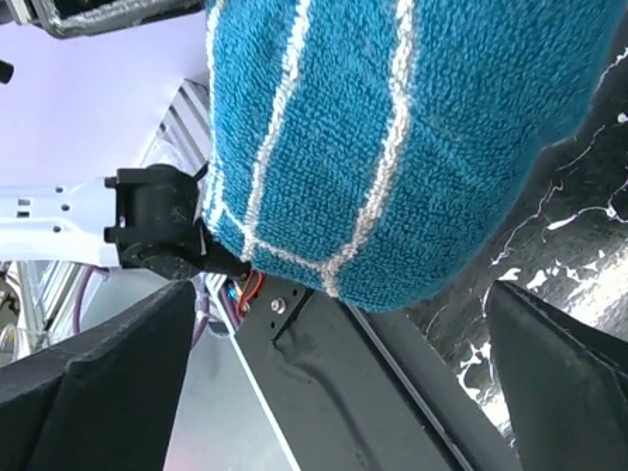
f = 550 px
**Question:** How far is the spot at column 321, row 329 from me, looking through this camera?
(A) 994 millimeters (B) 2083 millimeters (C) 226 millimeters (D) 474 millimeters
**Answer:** D

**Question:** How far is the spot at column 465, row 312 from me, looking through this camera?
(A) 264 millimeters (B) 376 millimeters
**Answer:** B

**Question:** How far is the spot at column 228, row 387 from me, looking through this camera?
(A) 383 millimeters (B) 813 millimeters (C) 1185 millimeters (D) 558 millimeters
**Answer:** D

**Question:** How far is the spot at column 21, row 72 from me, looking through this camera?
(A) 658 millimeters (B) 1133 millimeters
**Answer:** A

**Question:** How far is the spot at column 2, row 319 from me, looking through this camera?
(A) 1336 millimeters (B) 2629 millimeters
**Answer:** A

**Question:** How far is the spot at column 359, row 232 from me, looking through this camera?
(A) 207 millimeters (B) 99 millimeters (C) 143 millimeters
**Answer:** C

